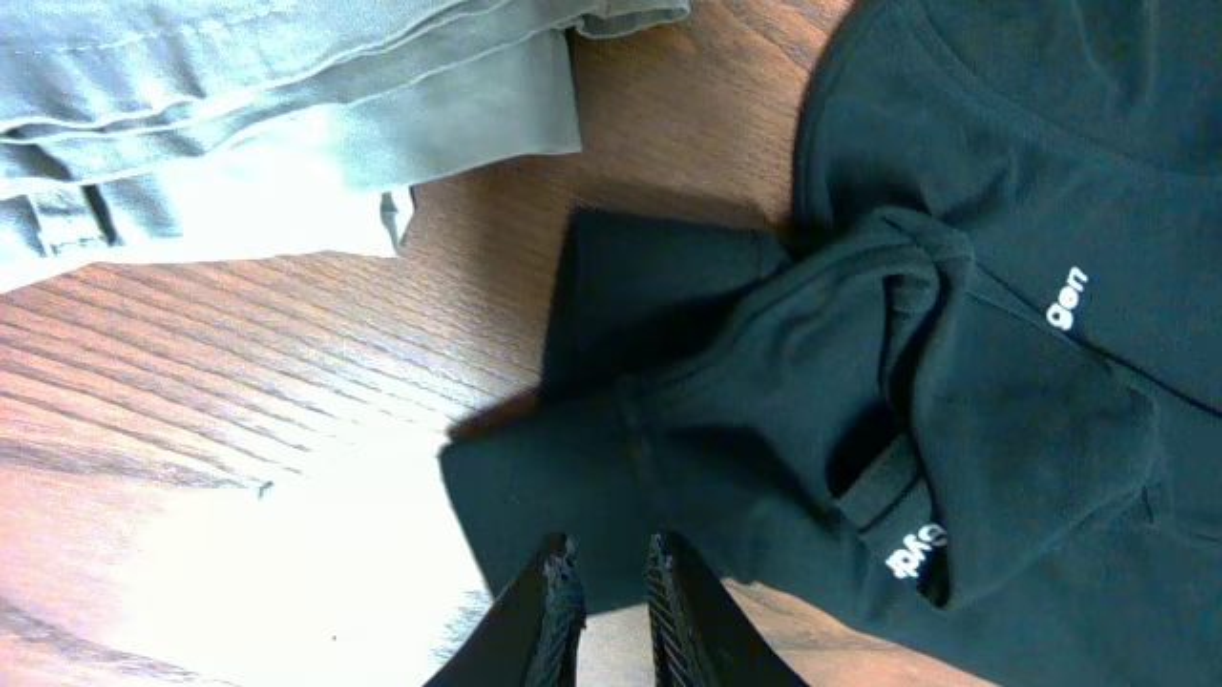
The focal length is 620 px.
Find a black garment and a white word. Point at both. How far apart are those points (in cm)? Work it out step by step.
Black garment: pixel (875, 399), depth ~ 23.5 cm
White word: pixel (905, 562), depth ~ 23.5 cm
Gap across the image ~ 6.3 cm
Depth gap = 23.5 - 23.5 = 0.0 cm
Distance = sqrt(gap across the image**2 + depth gap**2) = sqrt(6.3**2 + 0.0**2) = 6.3 cm
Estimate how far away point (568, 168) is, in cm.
20.6
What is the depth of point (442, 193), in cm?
19.8
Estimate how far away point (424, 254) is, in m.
0.199
